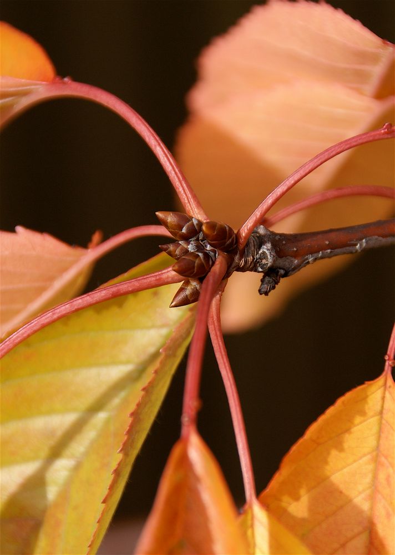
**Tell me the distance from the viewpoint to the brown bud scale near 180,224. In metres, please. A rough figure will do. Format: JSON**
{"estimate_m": 0.10}

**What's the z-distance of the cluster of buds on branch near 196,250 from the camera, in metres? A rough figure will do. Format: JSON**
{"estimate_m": 0.10}

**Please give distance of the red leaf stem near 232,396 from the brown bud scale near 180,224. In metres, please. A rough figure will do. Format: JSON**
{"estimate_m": 0.02}

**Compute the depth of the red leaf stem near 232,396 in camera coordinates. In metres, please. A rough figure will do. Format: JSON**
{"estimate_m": 0.09}

